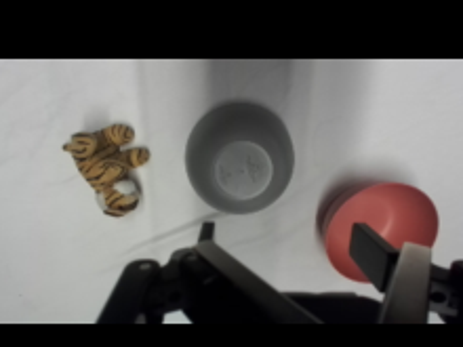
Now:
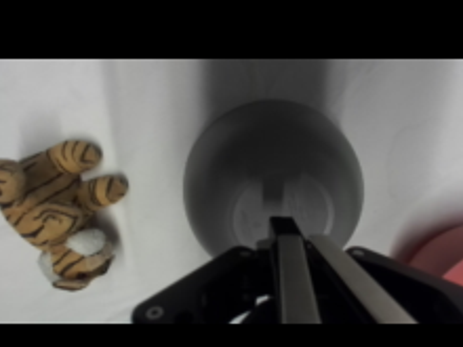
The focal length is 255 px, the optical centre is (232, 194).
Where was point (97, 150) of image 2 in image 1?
[132, 131]
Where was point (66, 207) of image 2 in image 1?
[118, 161]
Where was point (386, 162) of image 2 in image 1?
[311, 144]
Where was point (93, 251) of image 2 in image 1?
[129, 192]
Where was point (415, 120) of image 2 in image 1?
[327, 118]
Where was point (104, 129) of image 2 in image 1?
[137, 118]
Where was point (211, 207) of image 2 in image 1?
[202, 164]
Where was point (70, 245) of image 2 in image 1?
[115, 187]
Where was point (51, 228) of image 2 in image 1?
[109, 173]
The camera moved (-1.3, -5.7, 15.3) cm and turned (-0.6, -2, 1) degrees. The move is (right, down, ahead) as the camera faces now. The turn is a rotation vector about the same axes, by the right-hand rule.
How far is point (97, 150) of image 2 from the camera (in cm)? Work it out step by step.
Same point in image 1: (132, 131)
Lens distortion: small
Corrected for the turn = (132, 131) rotated by (0.6, 2, -1) degrees = (141, 131)
Shift in x = 141 − 97 = 44 px
Pixels from centre = 141 − 232 = -91 px
Depth = (focal length × move right − pixels from centre × move ahead) ÷ shift = (255 × (-1.3) − (-91) × 15.3) ÷ 44 = (-331.5 − (-1392.3)) ÷ 44 = 1060.8 ÷ 44 = 24.1 cm
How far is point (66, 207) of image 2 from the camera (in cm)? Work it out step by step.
Same point in image 1: (118, 161)
Lens distortion: small
Corrected for the turn = (118, 161) rotated by (0.6, 2, -1) degrees = (128, 161)
Shift in x = 128 − 66 = 62 px
Pixels from centre = 128 − 232 = -104 px
Depth = (focal length × move right − pixels from centre × move ahead) ÷ shift = (255 × (-1.3) − (-104) × 15.3) ÷ 62 = (-331.5 − (-1591.2)) ÷ 62 = 1259.7 ÷ 62 = 20.3 cm
